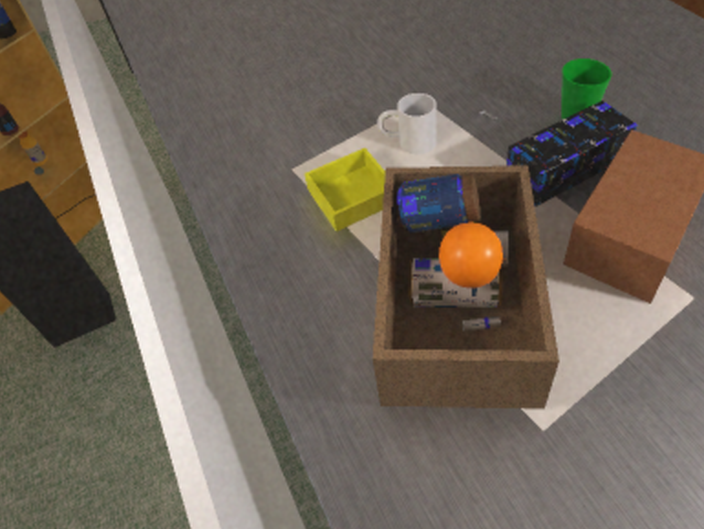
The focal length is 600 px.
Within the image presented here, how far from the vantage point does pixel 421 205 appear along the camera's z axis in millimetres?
774

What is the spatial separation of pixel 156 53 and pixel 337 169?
599 millimetres

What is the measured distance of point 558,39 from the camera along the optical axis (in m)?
1.188

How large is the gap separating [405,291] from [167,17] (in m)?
0.979

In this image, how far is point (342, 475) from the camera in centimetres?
71.5

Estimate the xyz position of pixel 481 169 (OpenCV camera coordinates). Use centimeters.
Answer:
(18.3, -13.3, 81.9)

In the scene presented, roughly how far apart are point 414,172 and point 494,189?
4.71 inches

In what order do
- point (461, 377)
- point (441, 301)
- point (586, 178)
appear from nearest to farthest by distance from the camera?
point (461, 377), point (441, 301), point (586, 178)

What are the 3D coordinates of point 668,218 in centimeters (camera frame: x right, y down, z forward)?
(41.8, -6.0, 76.4)

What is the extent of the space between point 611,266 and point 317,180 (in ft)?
1.555

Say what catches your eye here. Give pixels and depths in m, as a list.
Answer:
- jar [439,202]: 0.767 m
- can [447,293]: 0.783 m
- box [639,215]: 0.773 m

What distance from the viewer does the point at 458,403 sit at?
0.737m

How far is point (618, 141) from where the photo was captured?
0.913 meters

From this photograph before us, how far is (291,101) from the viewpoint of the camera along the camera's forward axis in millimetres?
1151

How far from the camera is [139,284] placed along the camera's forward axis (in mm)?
625

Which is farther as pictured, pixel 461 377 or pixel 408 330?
pixel 408 330

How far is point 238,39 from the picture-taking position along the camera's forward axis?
1.308m

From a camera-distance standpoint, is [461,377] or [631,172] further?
[631,172]
